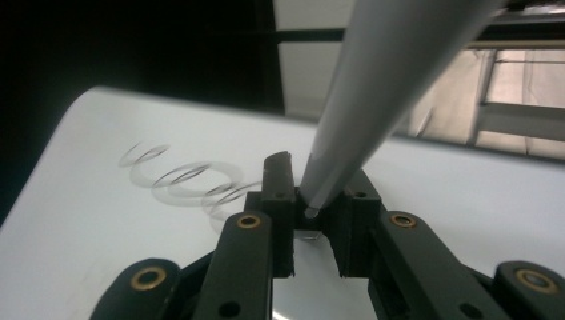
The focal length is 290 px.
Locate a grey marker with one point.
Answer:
(372, 100)

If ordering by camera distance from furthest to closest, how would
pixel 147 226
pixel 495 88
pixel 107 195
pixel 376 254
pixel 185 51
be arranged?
pixel 495 88, pixel 185 51, pixel 107 195, pixel 147 226, pixel 376 254

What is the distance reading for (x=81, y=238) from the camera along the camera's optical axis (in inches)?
7.38

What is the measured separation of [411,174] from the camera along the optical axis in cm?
14.0

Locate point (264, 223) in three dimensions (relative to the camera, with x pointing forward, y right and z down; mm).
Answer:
(71, -4, 16)

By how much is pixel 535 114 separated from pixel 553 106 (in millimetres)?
210

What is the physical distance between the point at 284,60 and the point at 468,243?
163.6 centimetres

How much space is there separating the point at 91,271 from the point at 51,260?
4.5cm

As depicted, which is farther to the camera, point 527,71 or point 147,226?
point 527,71

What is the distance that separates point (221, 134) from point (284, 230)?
105 millimetres

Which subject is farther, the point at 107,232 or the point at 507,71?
the point at 507,71

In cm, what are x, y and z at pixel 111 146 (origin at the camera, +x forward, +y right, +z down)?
(21.2, -12.5, -1.0)

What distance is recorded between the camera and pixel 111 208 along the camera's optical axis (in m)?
0.186

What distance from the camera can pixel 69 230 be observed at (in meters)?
0.196

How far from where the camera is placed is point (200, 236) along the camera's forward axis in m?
0.148

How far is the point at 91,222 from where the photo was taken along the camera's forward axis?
0.189 meters

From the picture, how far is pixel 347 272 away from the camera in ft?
0.261

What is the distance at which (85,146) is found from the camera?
22.6 cm
